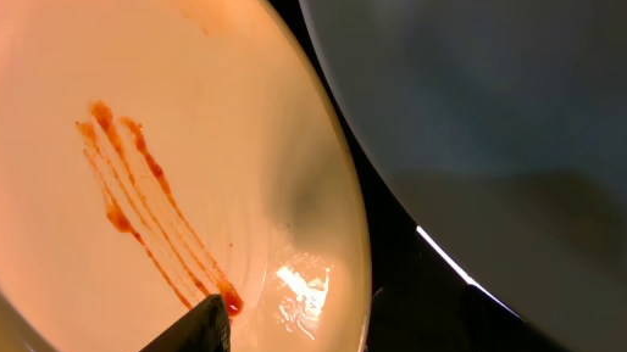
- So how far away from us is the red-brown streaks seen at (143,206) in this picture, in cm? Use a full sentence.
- The distance between the lens and the red-brown streaks seen at (143,206) is 13.0 cm.
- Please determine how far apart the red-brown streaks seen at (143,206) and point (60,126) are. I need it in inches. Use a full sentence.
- The actual distance between the red-brown streaks seen at (143,206) and point (60,126) is close to 1.6 in.
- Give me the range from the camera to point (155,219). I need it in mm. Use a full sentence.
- The z-distance from the camera to point (155,219) is 130 mm.
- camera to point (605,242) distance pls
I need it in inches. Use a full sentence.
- The distance between the lens and point (605,242) is 3.1 in.
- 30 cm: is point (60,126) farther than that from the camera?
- No
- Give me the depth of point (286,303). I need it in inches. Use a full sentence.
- The range from the camera to point (286,303) is 4.5 in.
